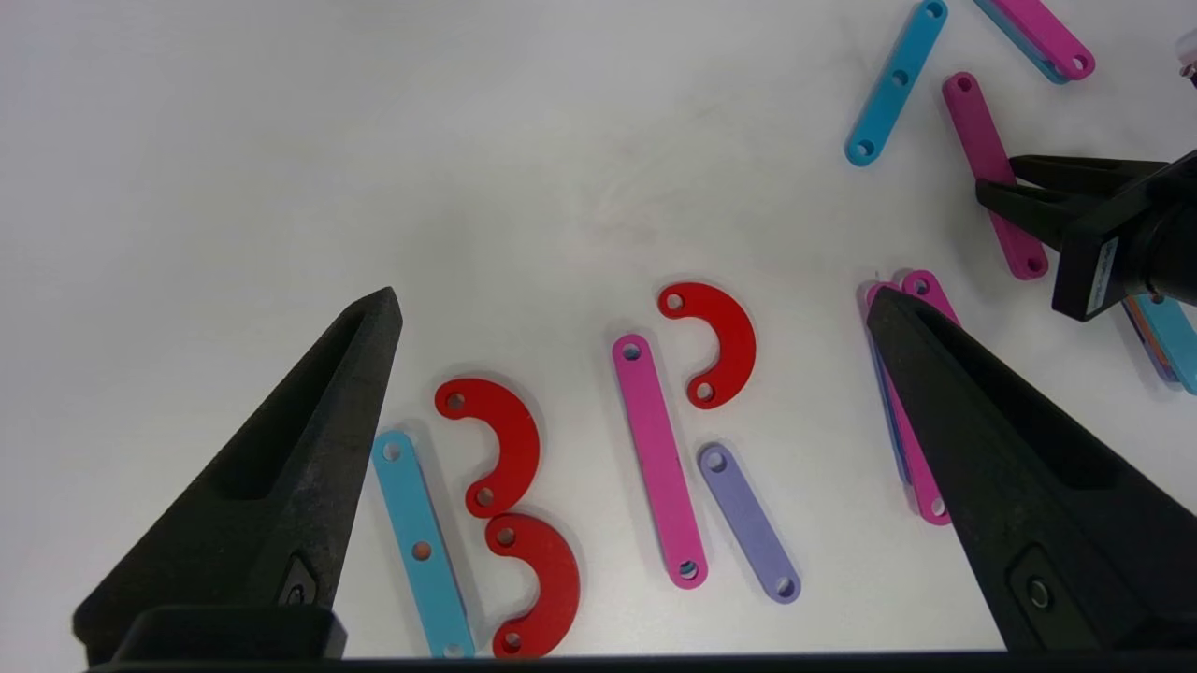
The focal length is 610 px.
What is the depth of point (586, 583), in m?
0.30
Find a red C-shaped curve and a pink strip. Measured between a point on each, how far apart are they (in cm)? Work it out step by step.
Red C-shaped curve: at (471, 398), depth ≈ 30.9 cm
Pink strip: at (646, 409), depth ≈ 31.3 cm
Difference across the image ≈ 9.0 cm
Depth difference = 31.3 − 30.9 = 0.4 cm
Straight-line distance = √(difference across the image² + depth difference²) = √(9.0² + 0.4²) = 9.0 cm
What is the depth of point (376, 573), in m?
0.30
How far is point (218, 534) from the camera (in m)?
0.07
